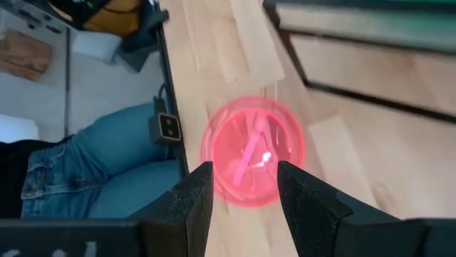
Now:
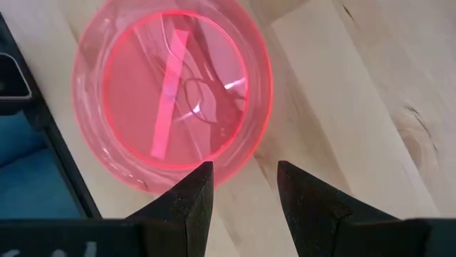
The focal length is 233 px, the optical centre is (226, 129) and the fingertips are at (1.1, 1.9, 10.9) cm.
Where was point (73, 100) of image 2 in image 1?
[200, 145]
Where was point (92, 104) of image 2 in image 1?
[208, 149]
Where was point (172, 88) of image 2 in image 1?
[251, 149]
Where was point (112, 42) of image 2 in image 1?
[226, 121]
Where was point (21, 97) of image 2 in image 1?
[175, 139]
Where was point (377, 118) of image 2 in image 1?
[362, 187]
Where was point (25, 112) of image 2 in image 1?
[169, 147]
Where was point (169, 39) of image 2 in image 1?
[255, 124]
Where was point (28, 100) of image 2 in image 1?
[178, 141]
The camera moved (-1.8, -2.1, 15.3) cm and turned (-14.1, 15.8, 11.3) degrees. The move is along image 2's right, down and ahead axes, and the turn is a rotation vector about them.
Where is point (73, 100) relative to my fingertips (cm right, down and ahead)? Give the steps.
Match in image 1: (200, 145)
Lens distortion: small
Corrected for the turn = (200, 145) rotated by (14.1, -15.8, -11.3) degrees = (129, 98)
Parallax in x = 129 − 73 = 56 px
Pixels from centre = 129 − 226 = -97 px
Depth = (focal length × move right − pixels from centre × move ahead) ÷ parallax = (233 × (-1.8) − (-97) × 15.3) ÷ 56 = (-419.4 − (-1484.1)) ÷ 56 = 1064.7 ÷ 56 = 19.0 cm
Right of the camera = (x − centre x) × depth ÷ focal length = (73 − 226) × 19.0 ÷ 233 = -12.5 cm
Down from the camera = (y − centre y) × depth ÷ focal length = (100 − 129) × 19.0 ÷ 233 = -2.4 cm
Offset = (right, down, depth) − fingertips = (-12.5, -2.4, 19.0) − (1.1, 1.9, 10.9) = (-13.6, -4.3, 8.1) cm
Would closing now pinch that exact spot? no
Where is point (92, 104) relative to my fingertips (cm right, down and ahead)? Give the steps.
Match in image 1: (208, 149)
Lens distortion: small
Corrected for the turn = (208, 149) rotated by (14.1, -15.8, -11.3) degrees = (139, 101)
Parallax in x = 139 − 92 = 47 px
Pixels from centre = 139 − 226 = -87 px
Depth = (focal length × move right − pixels from centre × move ahead) ÷ parallax = (233 × (-1.8) − (-87) × 15.3) ÷ 47 = (-419.4 − (-1331.1)) ÷ 47 = 911.7 ÷ 47 = 19.4 cm
Right of the camera = (x − centre x) × depth ÷ focal length = (92 − 226) × 19.4 ÷ 233 = -11.2 cm
Down from the camera = (y − centre y) × depth ÷ focal length = (104 − 129) × 19.4 ÷ 233 = -2.1 cm
Offset = (right, down, depth) − fingertips = (-11.2, -2.1, 19.4) − (1.1, 1.9, 10.9) = (-12.3, -4.0, 8.5) cm
Would closing now pinch that exact spot? no
